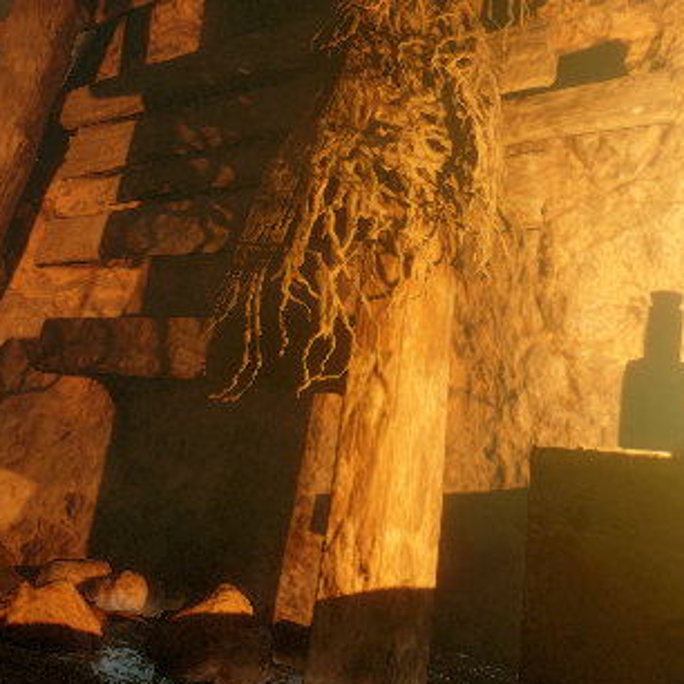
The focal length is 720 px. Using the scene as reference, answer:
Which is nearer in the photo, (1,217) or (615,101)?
(615,101)

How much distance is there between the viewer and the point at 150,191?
10.6 ft

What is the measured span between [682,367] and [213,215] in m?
1.83

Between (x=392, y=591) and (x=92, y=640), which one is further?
(x=92, y=640)

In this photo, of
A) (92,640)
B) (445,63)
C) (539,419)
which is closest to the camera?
(92,640)

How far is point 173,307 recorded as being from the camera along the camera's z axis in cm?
340

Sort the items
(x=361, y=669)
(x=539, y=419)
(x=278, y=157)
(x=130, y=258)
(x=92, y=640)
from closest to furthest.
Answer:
(x=361, y=669) < (x=92, y=640) < (x=278, y=157) < (x=539, y=419) < (x=130, y=258)

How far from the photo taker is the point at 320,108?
2.16 m

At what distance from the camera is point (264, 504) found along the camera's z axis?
297 centimetres

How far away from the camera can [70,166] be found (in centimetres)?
368

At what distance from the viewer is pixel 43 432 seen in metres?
3.25

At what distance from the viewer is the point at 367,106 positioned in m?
2.06

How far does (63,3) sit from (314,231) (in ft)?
8.00

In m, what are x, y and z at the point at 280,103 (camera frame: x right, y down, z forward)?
(-0.26, -1.00, 2.87)

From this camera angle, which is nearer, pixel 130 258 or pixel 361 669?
pixel 361 669

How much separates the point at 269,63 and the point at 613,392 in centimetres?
191

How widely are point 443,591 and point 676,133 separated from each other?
70.3 inches

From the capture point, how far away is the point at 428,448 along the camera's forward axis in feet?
6.44

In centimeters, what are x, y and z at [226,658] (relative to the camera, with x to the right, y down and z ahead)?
(-28, 74, 188)

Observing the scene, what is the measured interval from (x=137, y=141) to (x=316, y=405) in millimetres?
1576

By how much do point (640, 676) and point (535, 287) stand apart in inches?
69.0

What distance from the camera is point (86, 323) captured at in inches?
126

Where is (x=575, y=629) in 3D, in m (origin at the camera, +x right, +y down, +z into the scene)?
(0.28, 0.33, 0.90)
